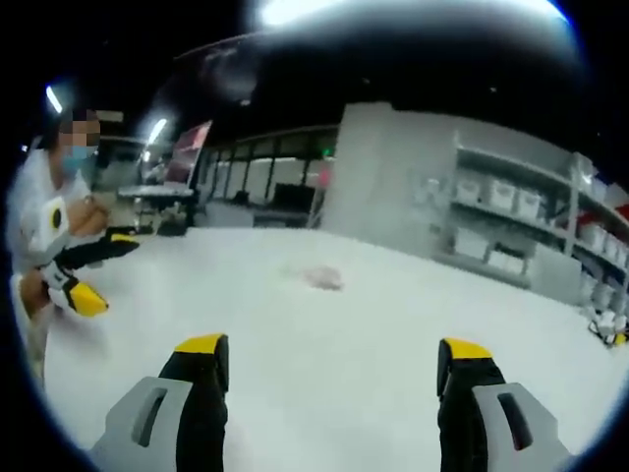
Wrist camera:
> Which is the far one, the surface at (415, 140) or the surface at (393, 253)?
the surface at (415, 140)
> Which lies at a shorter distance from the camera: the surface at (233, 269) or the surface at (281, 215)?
the surface at (233, 269)
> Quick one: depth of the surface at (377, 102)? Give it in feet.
8.4 ft
